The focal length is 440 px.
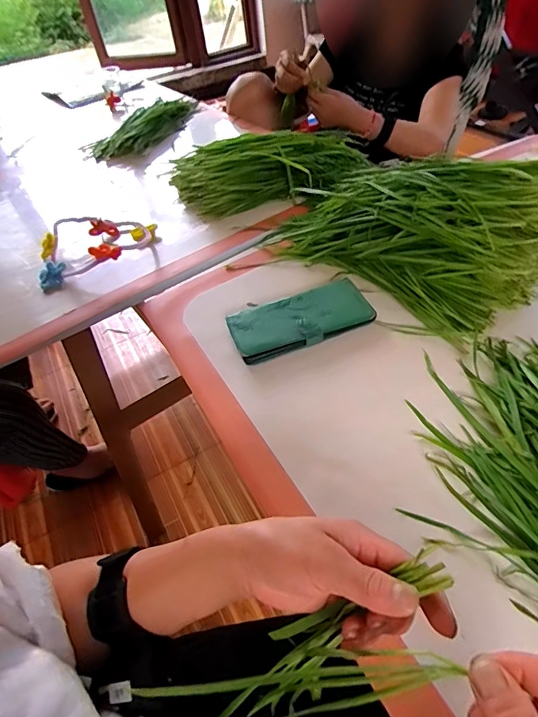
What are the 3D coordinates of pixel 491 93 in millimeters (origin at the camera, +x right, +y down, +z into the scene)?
(1145, -1365, 2245)

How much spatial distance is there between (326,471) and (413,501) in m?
0.08

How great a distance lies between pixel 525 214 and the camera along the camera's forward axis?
0.46 m

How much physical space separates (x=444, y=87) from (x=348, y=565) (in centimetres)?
111.9

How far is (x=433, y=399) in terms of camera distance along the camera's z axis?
0.43 meters

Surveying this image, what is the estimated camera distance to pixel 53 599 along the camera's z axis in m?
0.32

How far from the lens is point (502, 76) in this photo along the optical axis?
2.20m

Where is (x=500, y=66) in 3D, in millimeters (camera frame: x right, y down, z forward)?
(1150, -1450, 2168)

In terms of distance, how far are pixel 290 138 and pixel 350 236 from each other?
11.11 inches

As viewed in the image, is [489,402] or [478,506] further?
[489,402]

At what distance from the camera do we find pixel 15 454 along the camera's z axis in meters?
0.93

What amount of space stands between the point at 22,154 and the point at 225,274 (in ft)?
2.31

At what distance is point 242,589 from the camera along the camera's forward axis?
0.960ft

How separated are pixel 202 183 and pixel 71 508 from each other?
953 millimetres

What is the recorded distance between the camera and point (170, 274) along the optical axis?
2.044 ft

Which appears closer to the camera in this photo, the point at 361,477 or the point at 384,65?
the point at 361,477

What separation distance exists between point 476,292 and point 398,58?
3.568ft

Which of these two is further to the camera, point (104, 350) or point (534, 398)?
point (104, 350)

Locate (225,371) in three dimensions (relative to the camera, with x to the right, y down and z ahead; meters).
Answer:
(-0.047, 0.014, 0.478)

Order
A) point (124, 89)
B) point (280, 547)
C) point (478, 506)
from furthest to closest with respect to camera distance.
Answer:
point (124, 89), point (478, 506), point (280, 547)

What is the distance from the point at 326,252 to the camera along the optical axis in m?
0.57

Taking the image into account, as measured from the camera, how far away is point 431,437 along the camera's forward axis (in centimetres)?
40.1

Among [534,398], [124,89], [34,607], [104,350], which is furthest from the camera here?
[104,350]
